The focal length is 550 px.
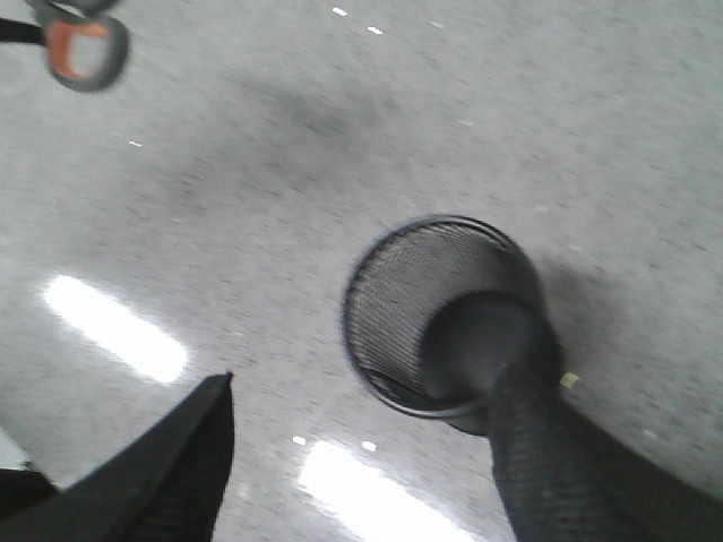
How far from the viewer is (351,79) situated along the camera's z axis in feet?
1.44

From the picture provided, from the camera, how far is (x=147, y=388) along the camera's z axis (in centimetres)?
40.7

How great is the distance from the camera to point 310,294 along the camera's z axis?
379mm

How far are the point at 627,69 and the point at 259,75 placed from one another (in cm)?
29.6

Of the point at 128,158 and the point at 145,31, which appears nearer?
the point at 128,158

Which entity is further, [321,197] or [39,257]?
[39,257]

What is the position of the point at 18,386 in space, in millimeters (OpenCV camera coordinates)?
(-282, 95, 463)

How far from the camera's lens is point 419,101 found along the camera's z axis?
404 millimetres

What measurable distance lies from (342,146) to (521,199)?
0.14 metres

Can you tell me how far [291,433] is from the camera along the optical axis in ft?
1.14

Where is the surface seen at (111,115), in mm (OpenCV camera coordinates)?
(-249, -154, 555)

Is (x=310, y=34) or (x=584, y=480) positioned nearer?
(x=584, y=480)

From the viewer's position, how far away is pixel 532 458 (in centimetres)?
9.2

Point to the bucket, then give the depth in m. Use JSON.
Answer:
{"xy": [446, 318], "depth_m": 0.325}

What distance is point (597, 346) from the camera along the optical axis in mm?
292

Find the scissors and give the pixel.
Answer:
[78,46]

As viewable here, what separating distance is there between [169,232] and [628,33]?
366mm

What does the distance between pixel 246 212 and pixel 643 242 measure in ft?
0.91

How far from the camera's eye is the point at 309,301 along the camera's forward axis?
37.7 centimetres
